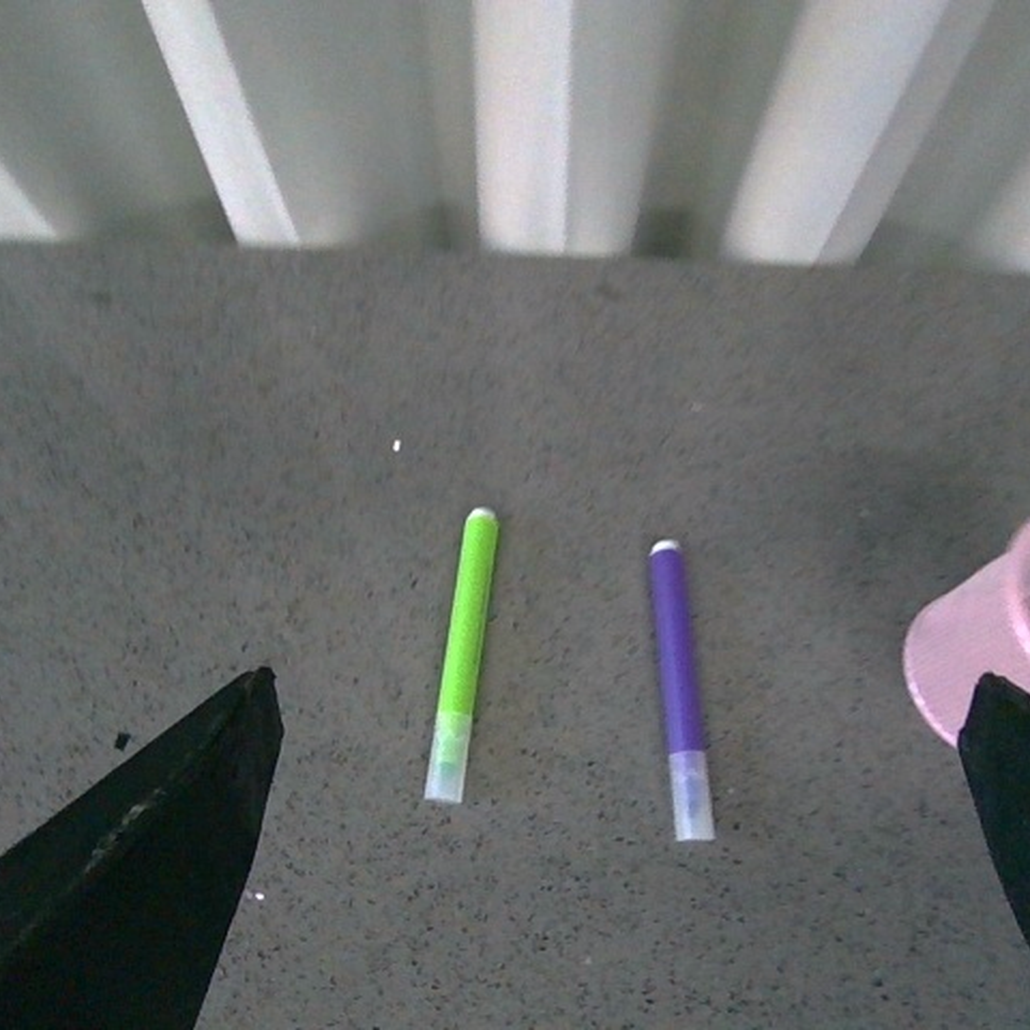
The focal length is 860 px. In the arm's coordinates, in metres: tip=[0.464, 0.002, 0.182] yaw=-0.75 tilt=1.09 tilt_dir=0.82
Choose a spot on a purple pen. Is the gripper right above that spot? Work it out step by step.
Purple pen: at (692, 795)
Where the gripper would land: (547, 959)
Gap right in the picture ≈ 0.059 m
Gap up in the picture ≈ 0.060 m
Picture right, in the arm's axes = (cos(yaw), sin(yaw)) = (cos(-0.75), sin(-0.75)) = (0.732, -0.682)
Picture up, in the arm's axes = (-sin(yaw), cos(yaw)) = (0.682, 0.732)
Move = gap right × picture right + gap up × picture up = 0.059 × (0.732, -0.682) + 0.060 × (0.682, 0.732) = (0.084, 0.004) m
Target = tip + move = (0.464, 0.002) + (0.084, 0.004) = (0.548, 0.006) m
Distance to move = √(0.084² + 0.004²) = 0.084 m
Lined up (within 0.02 m)? 0.084 ≥ 0.02, so no
